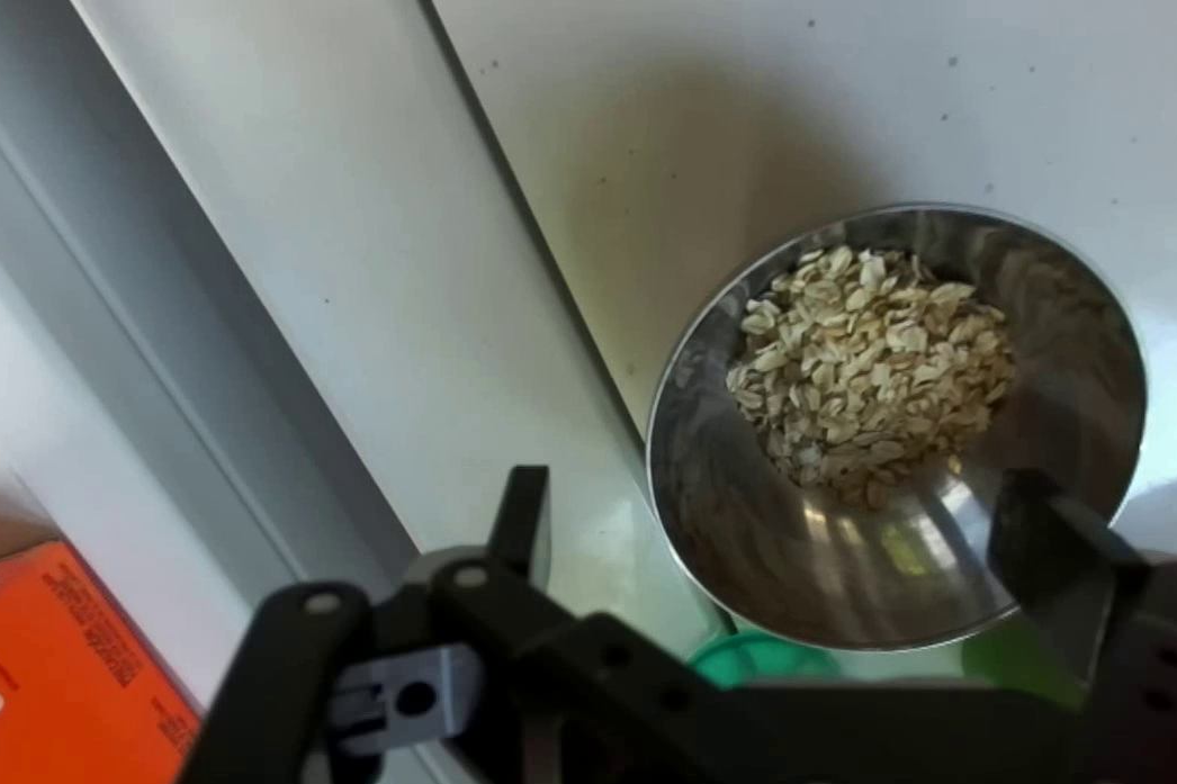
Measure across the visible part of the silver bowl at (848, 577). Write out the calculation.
True size ≈ 12.1 cm
Opposite edges: (711, 595), (1073, 254)
Size in the image = √((1073 - 711)² + (595 - 254)²) = 497 px
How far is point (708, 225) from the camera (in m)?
0.246
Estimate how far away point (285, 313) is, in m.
0.255
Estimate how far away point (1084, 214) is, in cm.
24.4
